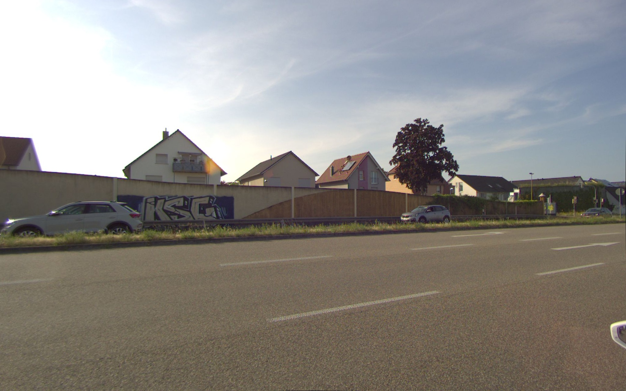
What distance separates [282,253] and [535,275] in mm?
5745

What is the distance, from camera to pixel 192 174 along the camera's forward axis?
138 ft

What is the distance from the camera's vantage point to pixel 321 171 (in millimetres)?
63023

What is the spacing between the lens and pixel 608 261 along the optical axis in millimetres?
7964

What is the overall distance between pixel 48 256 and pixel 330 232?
9030mm

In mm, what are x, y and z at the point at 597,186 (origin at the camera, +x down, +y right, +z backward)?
(-2606, 64985, -73878)

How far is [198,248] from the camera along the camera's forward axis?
30.6ft

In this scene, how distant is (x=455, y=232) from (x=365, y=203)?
48.5ft

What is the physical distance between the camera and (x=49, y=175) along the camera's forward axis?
60.2 feet

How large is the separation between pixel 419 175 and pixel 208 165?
27.1m

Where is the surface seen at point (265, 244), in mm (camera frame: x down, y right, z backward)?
(1448, -1598, -10286)

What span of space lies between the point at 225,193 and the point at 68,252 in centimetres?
1451

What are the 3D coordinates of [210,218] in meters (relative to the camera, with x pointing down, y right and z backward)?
(1.27, -6.81, -20.83)

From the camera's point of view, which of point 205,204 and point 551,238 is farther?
point 205,204

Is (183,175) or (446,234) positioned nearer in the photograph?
(446,234)

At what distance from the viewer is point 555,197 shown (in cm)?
7245

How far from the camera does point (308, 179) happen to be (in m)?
50.0

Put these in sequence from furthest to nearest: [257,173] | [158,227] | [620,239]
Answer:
[257,173], [620,239], [158,227]

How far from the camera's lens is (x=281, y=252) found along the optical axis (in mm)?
8838

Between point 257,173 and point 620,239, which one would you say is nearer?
point 620,239

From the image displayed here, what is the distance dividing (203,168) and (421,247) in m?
36.2

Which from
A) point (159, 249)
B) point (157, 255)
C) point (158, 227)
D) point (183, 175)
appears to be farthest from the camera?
point (183, 175)

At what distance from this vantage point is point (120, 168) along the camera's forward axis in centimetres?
3804
